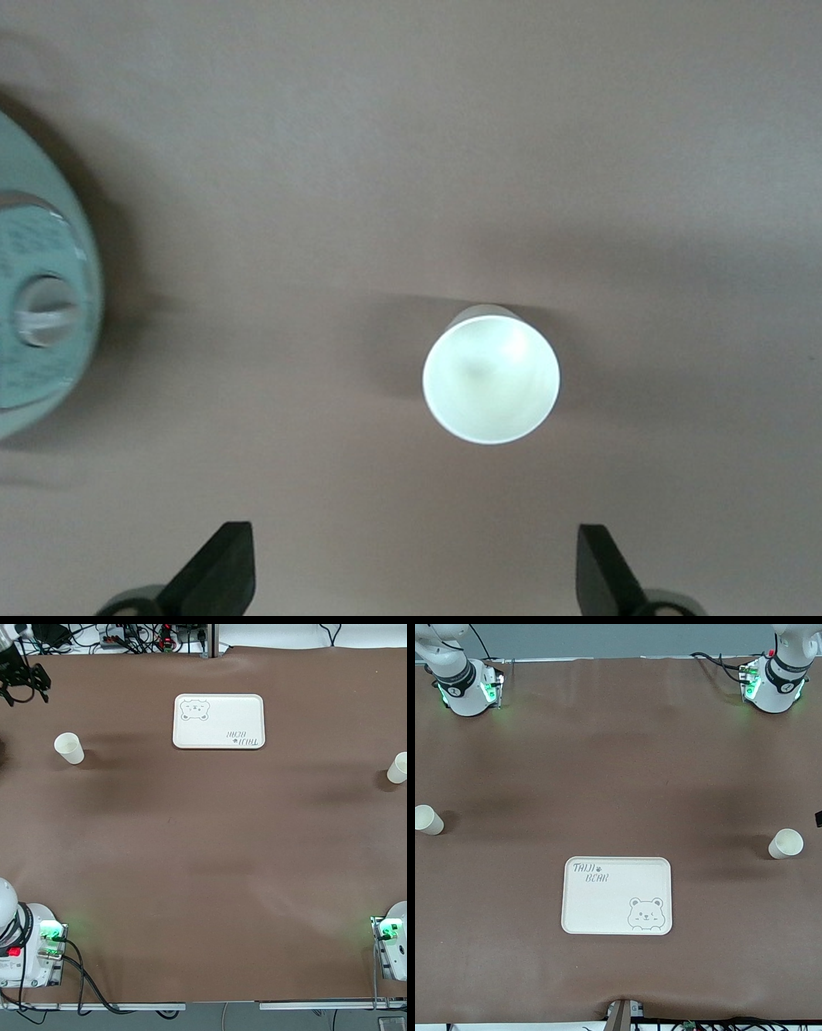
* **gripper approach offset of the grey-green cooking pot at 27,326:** 132mm.
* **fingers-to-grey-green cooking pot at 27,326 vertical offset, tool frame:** 61mm up.
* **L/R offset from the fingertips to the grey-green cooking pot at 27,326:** 215mm to the left.
